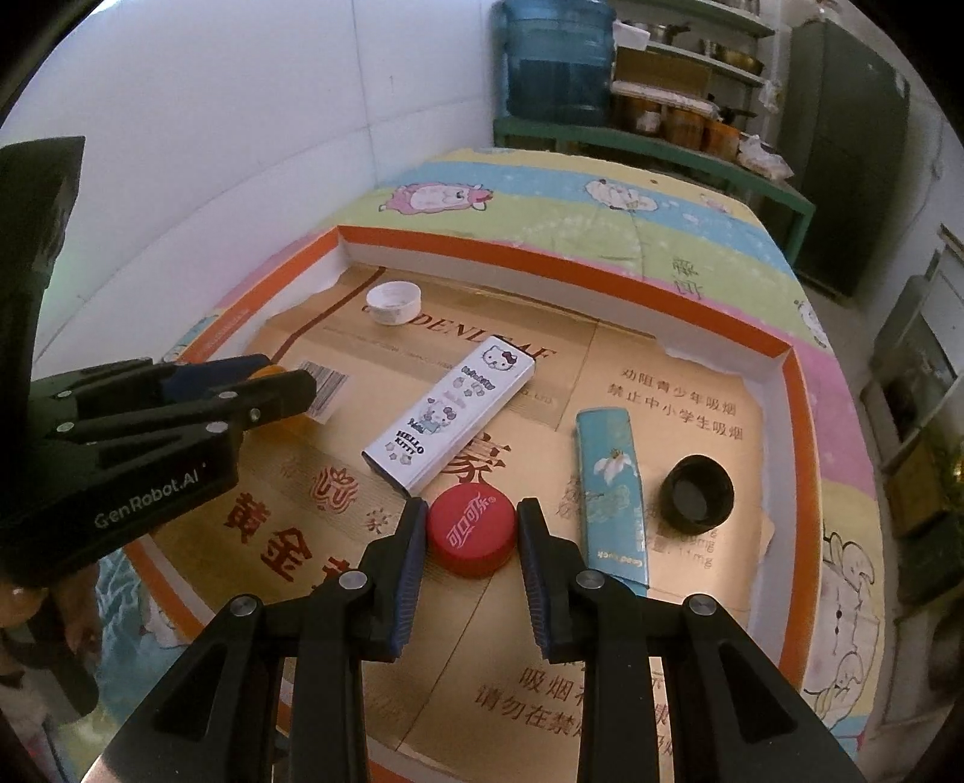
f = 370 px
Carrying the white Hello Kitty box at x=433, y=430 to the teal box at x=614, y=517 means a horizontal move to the right in the frame.
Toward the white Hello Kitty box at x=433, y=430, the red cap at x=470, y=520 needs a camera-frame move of 0.5 in to the left, 1.1 in up and 0.9 in forward.
